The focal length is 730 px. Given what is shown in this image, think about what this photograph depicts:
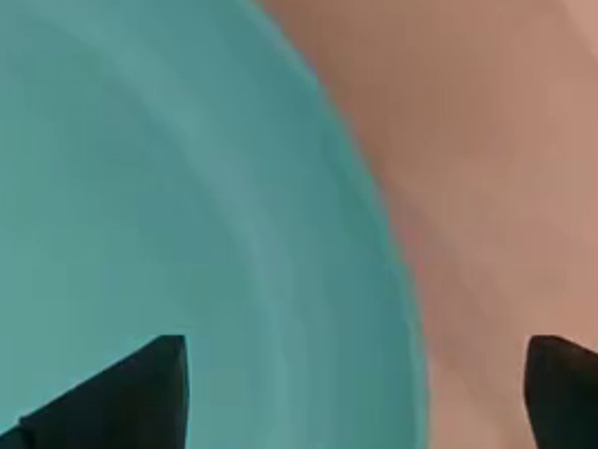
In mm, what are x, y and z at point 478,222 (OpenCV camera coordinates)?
(38, 0, 156)

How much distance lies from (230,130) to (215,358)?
52 mm

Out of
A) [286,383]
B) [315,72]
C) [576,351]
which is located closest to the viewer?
[576,351]

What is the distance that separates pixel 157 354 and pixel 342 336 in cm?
7.3

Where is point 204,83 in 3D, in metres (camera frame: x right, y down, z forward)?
(-0.018, -0.027, 0.138)

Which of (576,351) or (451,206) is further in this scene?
(451,206)

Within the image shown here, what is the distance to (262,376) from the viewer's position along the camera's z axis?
0.164 m

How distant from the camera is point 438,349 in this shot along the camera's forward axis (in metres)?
0.166

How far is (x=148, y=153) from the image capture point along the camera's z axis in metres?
0.142

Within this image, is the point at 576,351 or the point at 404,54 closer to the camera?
the point at 576,351

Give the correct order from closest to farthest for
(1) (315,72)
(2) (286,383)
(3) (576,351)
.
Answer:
(3) (576,351) → (1) (315,72) → (2) (286,383)

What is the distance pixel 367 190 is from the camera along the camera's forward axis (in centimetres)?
15.0

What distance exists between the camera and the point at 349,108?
0.143m

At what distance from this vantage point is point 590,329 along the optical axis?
169 millimetres

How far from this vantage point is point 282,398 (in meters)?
0.167

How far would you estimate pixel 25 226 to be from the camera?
0.145 metres

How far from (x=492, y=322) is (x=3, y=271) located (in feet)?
0.353

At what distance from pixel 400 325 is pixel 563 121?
0.055 metres

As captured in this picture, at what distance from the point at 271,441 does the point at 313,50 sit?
91mm

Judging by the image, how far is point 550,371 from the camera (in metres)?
0.094

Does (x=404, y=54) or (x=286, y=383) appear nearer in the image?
(x=404, y=54)

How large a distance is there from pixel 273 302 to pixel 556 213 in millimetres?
64

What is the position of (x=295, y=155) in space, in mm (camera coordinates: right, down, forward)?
(-1, -14, 146)
